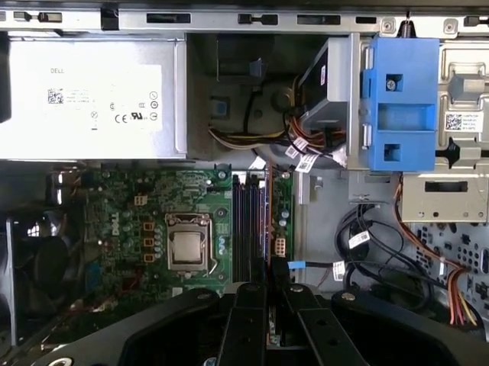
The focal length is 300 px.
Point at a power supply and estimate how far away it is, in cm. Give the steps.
Location: (92, 99)
Opposite edges: (105, 38), (105, 158)
Span in pixels = 158 - 38 = 120 px
Physical span ≈ 7.7 cm
Distance from the camera = focal length × physical span / span in pixels = 300 × 7.7 / 120 = 19.2 cm
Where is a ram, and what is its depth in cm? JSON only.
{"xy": [270, 213], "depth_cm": 33.7}
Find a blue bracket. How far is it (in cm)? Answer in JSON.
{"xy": [400, 104], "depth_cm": 18.6}
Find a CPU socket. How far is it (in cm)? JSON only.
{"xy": [189, 246], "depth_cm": 34.4}
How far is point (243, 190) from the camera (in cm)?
33.8
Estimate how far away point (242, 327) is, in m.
0.086
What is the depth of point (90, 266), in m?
0.342
